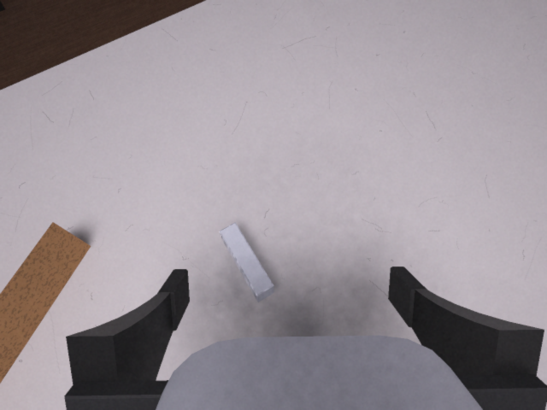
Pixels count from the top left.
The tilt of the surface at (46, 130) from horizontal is 0 degrees.
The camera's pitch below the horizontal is 65 degrees.
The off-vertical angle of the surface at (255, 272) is 90 degrees.
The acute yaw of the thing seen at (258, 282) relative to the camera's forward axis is 32 degrees.
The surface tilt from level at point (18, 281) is 90 degrees.
